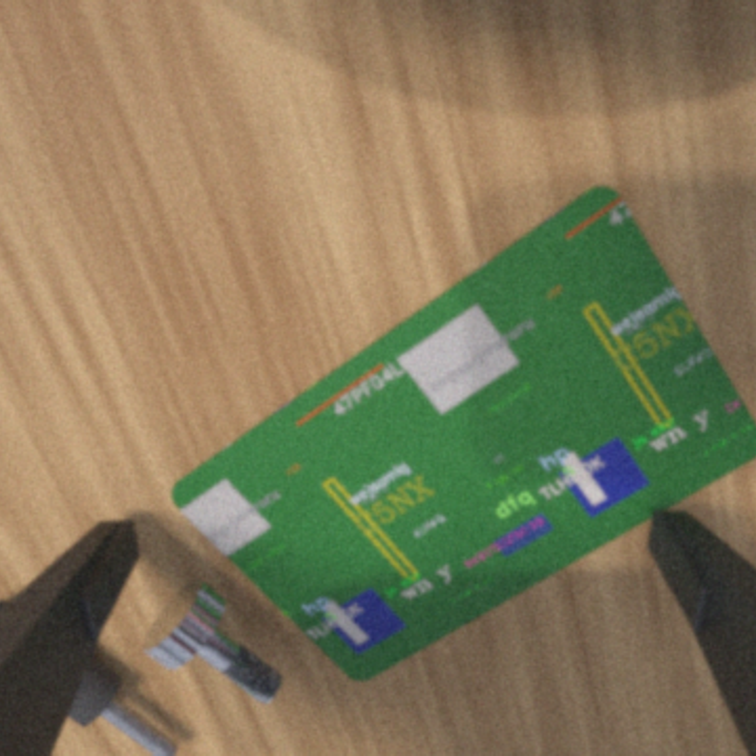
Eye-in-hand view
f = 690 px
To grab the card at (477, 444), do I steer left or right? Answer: Right.
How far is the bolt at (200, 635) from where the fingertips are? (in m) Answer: 0.036 m.
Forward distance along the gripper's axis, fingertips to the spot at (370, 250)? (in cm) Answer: 0.6 cm.
